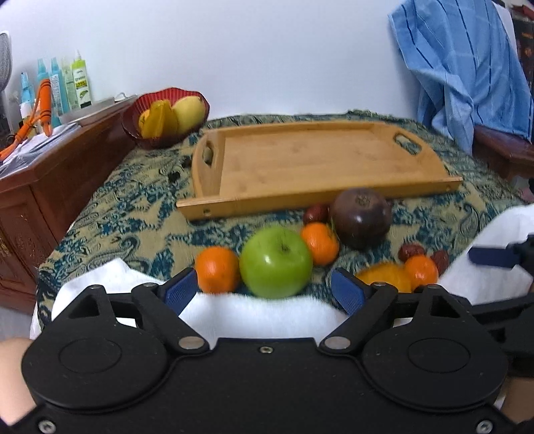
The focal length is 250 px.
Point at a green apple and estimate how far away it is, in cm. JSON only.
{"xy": [275, 259], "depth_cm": 17.7}
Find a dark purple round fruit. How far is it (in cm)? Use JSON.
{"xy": [360, 213], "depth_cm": 22.4}
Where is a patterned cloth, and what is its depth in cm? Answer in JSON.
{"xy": [132, 220], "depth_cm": 29.5}
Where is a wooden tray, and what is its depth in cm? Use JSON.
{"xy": [251, 169], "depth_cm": 35.7}
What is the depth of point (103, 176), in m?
0.485
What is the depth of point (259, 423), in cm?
3.5
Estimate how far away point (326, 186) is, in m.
0.274
